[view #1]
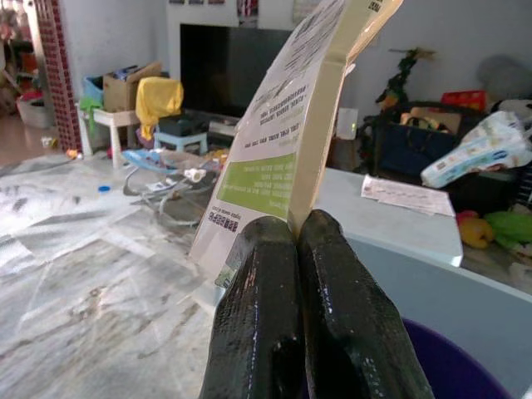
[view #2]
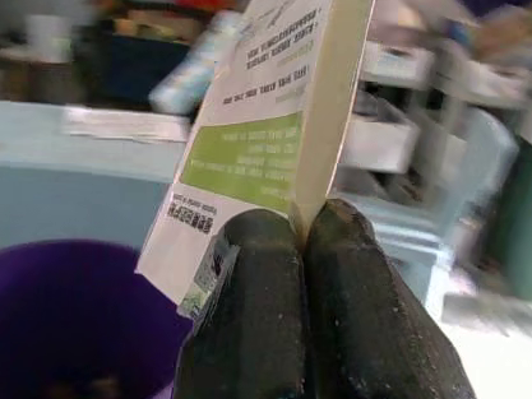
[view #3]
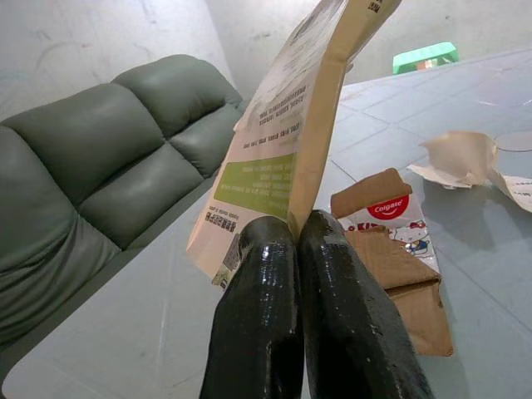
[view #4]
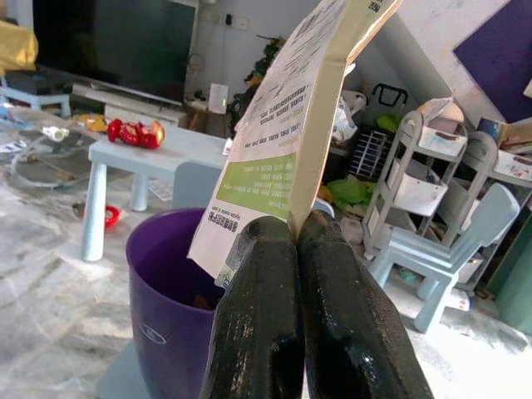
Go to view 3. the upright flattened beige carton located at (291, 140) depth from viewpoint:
4.3 inches
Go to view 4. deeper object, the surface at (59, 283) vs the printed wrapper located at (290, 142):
The surface at (59, 283)
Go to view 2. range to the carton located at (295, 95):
4.2 inches
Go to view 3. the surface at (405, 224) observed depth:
9.9 inches
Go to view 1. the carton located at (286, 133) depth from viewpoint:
4.6 inches
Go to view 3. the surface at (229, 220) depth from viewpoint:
6.2 inches
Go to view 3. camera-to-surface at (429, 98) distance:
20.9 inches
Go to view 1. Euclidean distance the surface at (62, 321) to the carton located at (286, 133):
51.2 inches
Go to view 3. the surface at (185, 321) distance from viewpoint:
10.3 inches
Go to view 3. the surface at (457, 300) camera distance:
7.6 inches
